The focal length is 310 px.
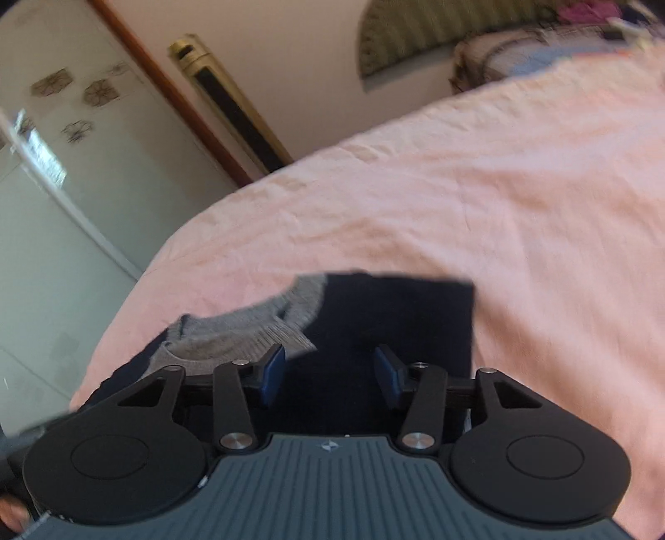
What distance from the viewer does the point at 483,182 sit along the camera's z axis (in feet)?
0.710

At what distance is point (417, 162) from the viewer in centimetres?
29.3

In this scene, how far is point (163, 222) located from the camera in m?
1.025

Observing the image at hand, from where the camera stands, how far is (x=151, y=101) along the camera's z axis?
1043 millimetres

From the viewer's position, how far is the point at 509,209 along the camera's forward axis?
0.607 feet

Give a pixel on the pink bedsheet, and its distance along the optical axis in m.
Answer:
[520, 187], 0.190 m

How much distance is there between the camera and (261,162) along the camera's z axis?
3.646ft

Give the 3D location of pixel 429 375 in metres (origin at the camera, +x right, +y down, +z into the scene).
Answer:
(0.030, 0.029, 0.089)

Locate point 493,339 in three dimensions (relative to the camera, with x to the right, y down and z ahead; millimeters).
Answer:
(82, 30, 138)

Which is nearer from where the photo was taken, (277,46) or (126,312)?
(126,312)

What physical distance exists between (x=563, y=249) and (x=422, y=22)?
43.45 inches

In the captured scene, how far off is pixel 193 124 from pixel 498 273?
1471 mm

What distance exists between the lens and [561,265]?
0.446 feet

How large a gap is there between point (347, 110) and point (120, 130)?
91.4 cm

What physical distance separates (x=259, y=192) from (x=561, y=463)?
0.520 meters

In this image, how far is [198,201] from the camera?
3.953 ft

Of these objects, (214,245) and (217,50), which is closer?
(214,245)

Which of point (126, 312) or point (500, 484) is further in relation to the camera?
point (126, 312)
